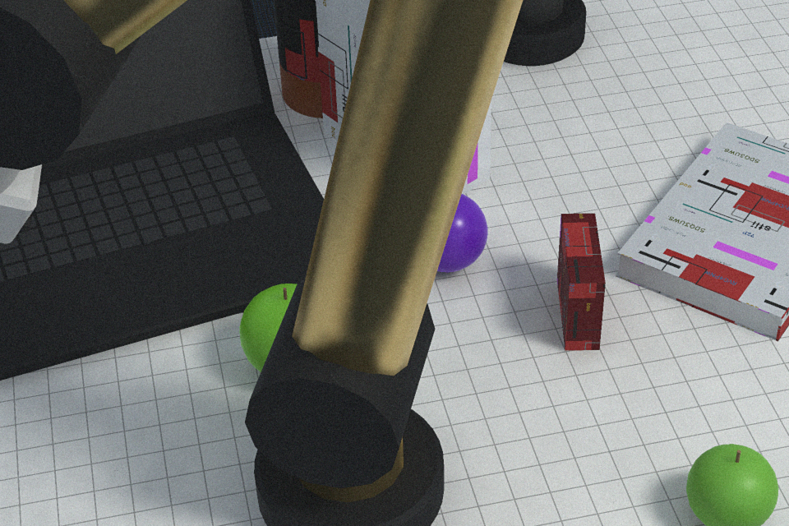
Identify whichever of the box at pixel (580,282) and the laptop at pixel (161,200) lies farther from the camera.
The laptop
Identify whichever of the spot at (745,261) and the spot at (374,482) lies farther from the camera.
The spot at (745,261)
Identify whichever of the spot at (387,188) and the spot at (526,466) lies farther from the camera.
The spot at (526,466)
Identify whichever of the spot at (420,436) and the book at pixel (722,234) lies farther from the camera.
The book at pixel (722,234)
